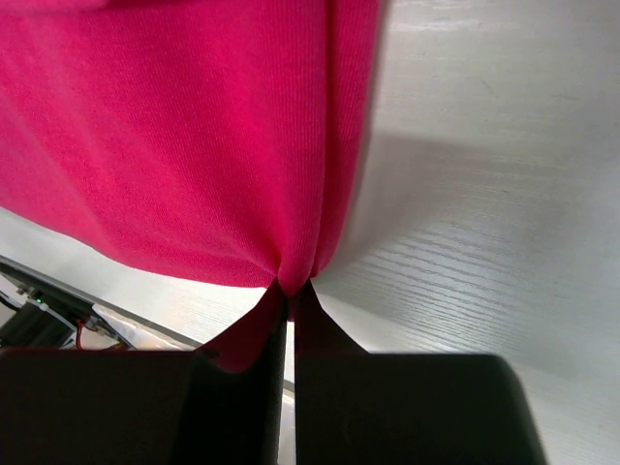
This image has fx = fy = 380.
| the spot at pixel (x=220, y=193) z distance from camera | 11.5cm |
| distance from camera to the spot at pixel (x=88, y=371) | 3.2cm |
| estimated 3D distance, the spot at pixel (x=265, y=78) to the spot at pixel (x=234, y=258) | 7.6cm |
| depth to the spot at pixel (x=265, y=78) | 8.1cm |
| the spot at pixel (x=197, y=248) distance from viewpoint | 14.6cm |
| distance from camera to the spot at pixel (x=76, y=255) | 27.6cm |
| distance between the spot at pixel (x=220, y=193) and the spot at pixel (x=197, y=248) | 3.9cm |
